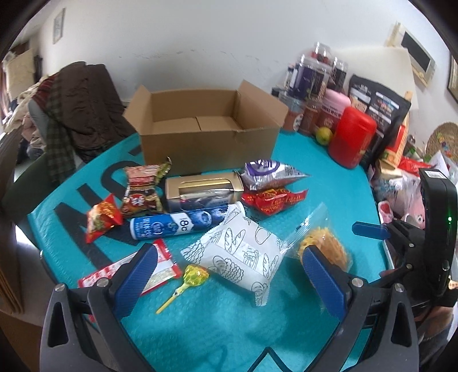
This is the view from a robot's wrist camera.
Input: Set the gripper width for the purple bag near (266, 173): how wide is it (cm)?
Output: 4 cm
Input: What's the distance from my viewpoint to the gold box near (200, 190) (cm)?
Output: 23 cm
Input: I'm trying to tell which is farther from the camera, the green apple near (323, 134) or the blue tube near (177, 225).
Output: The green apple
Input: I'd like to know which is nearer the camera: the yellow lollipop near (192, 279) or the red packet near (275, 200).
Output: The yellow lollipop
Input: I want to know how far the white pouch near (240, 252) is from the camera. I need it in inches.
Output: 7 in
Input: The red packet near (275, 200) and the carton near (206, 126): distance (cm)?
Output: 29 cm
